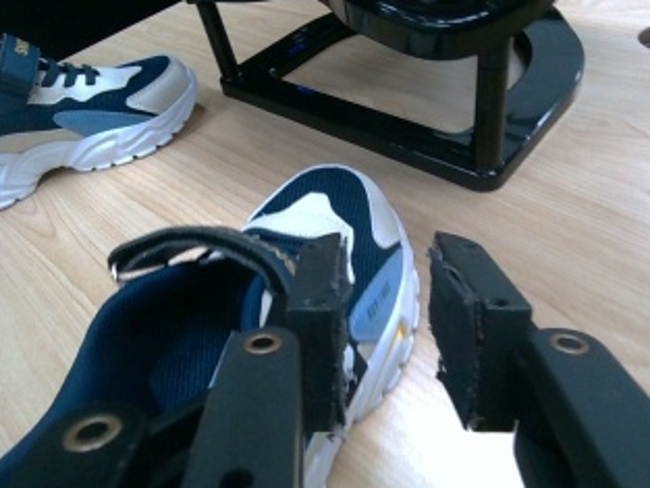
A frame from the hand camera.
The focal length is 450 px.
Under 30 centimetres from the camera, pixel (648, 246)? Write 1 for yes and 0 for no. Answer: 1
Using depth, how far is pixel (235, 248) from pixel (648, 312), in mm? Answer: 189 millimetres.
